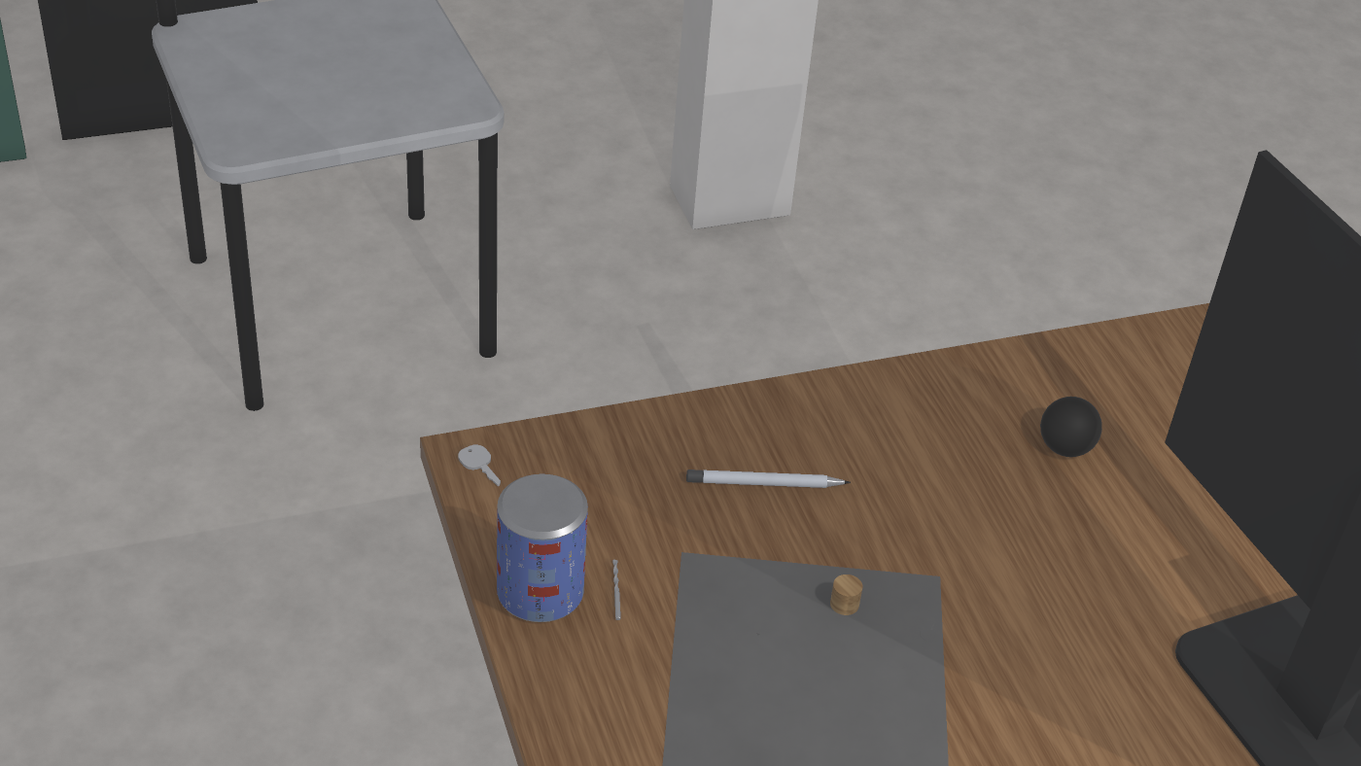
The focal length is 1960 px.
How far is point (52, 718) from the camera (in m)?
2.563
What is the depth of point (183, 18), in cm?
298.0
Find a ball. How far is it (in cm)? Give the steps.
Location: (1070, 427)
Edges: (1040, 426), (1101, 426)
Size in the image = 1101 - 1040 = 61 px
Physical size ~ 5.6 cm
Depth = focal length * physical size / size in the image = 1960 * 5.6 / 61 = 179.9 cm
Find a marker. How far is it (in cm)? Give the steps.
Location: (762, 478)
Edges: (686, 475), (849, 482)
Size in the image = sqrt((849 - 686)**2 + (482 - 475)**2) = 163 px
Physical size ~ 14.9 cm
Depth = focal length * physical size / size in the image = 1960 * 14.9 / 163 = 179.2 cm
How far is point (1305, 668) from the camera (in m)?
1.589
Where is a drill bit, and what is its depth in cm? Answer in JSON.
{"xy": [616, 592], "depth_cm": 167.3}
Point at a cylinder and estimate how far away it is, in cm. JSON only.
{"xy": [846, 594], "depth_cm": 166.1}
